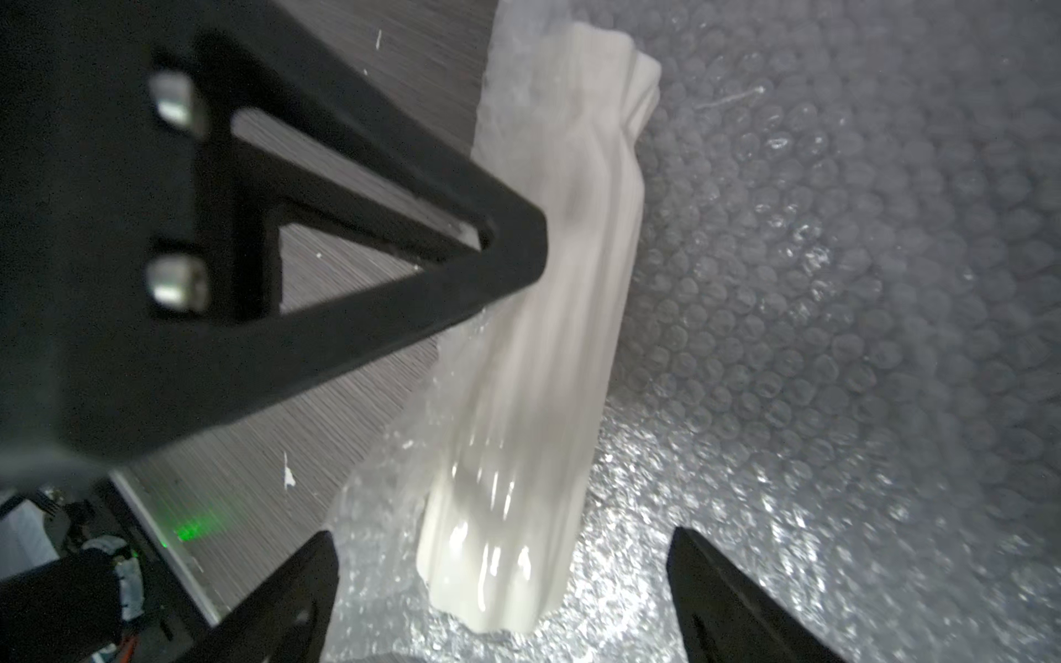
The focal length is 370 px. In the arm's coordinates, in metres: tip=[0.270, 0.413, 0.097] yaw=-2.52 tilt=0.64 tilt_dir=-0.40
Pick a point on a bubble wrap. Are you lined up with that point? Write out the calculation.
Bubble wrap: pixel (832, 287)
Going straight down, the gripper lands at: (578, 467)
Offset right in the image ≈ 0.095 m
Offset up in the image ≈ 0.071 m
Image right, in the arm's axes = (cos(yaw), sin(yaw)) = (cos(-2.52), sin(-2.52)) = (-0.813, -0.582)
Image up, in the arm's axes = (-sin(yaw), cos(yaw)) = (0.582, -0.813)
Move = offset right × image right + offset up × image up = 0.095 × (-0.813, -0.582) + 0.071 × (0.582, -0.813) = (-0.036, -0.113) m
New position = tip + move = (0.270, 0.413) + (-0.036, -0.113) = (0.234, 0.300) m
Length of the move = √((-0.036)² + (-0.113)²) = 0.119 m
Lined up (within 0.02 m)? 0.119 ≥ 0.02, so no
